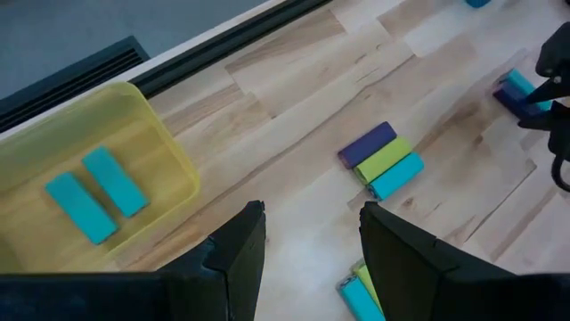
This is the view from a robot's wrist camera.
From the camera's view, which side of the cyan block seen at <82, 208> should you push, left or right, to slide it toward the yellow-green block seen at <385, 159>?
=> Left
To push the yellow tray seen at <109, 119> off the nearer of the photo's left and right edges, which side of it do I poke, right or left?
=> Right
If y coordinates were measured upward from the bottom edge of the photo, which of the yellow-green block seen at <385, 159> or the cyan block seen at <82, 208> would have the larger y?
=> The yellow-green block
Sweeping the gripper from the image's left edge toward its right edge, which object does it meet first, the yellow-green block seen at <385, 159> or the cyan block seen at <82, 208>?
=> The cyan block
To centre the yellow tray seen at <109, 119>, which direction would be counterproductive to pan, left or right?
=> Right
